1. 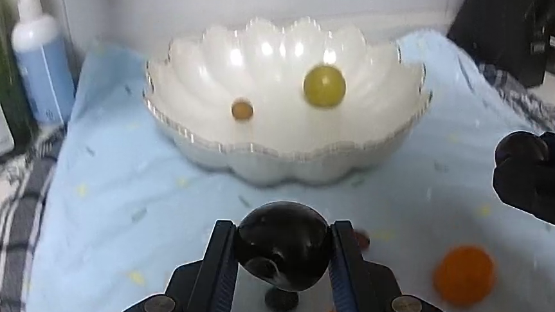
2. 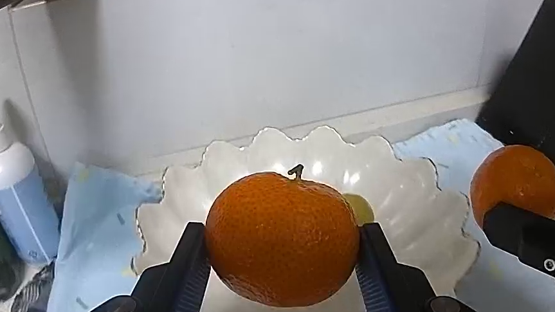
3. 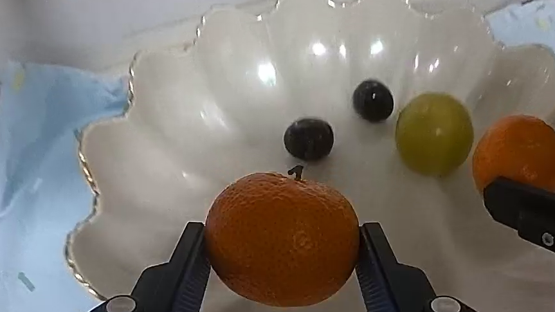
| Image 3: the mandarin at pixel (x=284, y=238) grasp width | 4.4 centimeters |
